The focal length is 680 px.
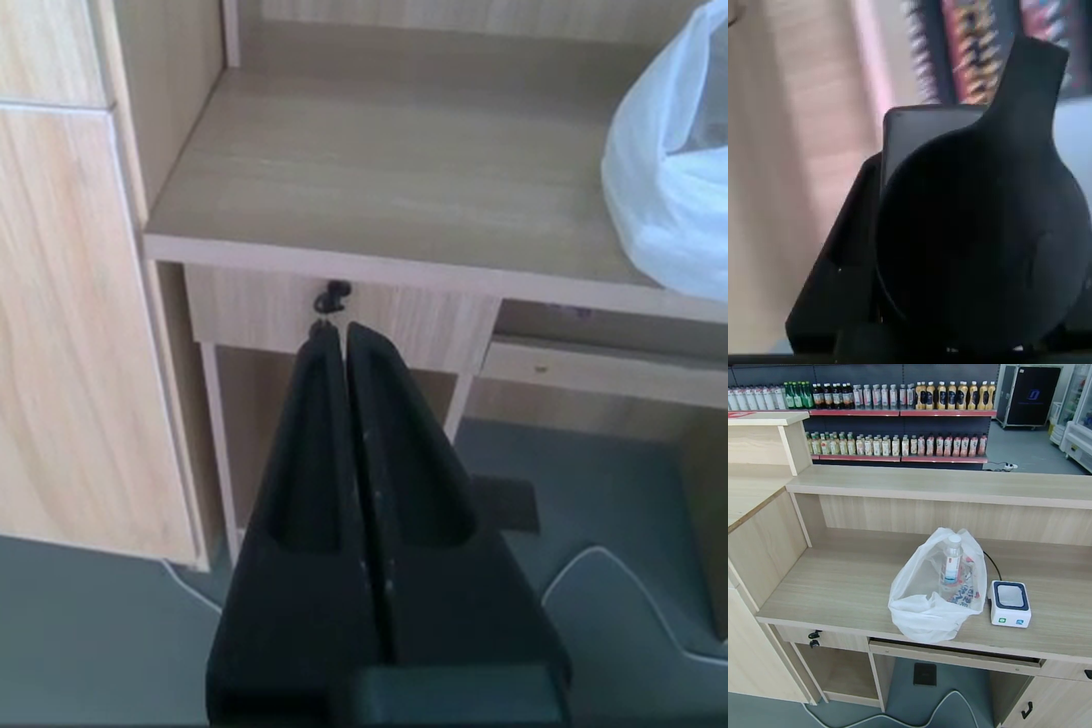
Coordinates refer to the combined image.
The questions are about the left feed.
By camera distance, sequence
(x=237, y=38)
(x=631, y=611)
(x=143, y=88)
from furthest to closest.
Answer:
(x=631, y=611) > (x=237, y=38) > (x=143, y=88)

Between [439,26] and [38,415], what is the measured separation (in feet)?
2.25

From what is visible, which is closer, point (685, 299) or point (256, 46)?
point (685, 299)

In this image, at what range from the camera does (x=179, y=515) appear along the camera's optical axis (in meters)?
0.91

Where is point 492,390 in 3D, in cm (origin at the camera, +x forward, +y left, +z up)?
(128.3, -22.8, -5.1)

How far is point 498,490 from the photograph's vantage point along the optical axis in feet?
4.04

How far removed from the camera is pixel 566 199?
67.2 centimetres

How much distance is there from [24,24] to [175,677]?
0.85 m

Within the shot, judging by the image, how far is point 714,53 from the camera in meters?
0.69

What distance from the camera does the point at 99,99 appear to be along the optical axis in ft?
1.62

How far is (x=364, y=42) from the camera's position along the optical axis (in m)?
0.84

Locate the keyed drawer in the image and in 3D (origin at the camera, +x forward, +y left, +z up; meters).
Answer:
[332, 301], at (0.630, 0.031, 0.056)

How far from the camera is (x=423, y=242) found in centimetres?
61.4

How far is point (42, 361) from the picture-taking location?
2.282 feet

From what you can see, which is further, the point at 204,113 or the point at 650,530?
the point at 650,530

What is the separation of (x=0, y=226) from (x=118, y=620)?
65.2 centimetres

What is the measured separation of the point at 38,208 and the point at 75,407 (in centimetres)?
26.8

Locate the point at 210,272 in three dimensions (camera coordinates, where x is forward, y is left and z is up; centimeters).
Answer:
(62.2, 14.4, 8.4)
